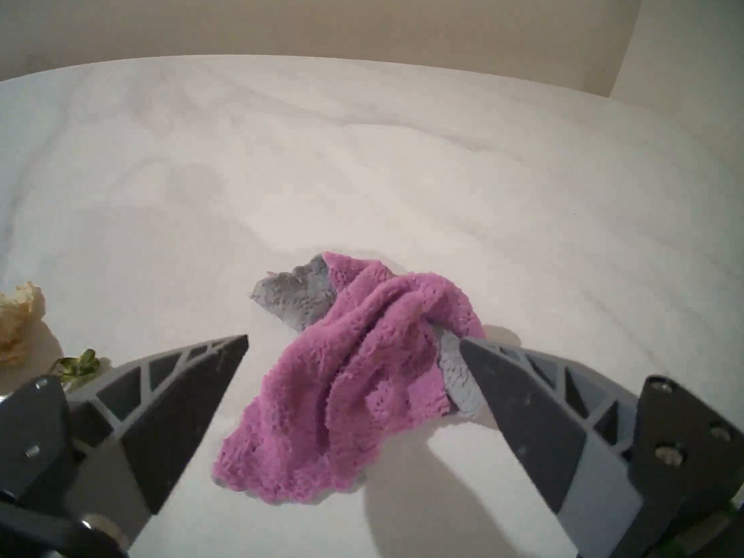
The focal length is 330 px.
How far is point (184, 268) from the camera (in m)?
0.202
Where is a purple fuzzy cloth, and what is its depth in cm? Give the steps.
Pixel: (359, 379)
Opposite edges: (297, 500), (418, 273)
Size in the image = sqrt((418 - 297)**2 + (500 - 273)**2) = 257 px
Real size ~ 10.9 cm
Distance from the camera = focal length * real size / size in the image = 330 * 10.9 / 257 = 14.0 cm
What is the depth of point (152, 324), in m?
0.171
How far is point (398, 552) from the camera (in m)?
0.105
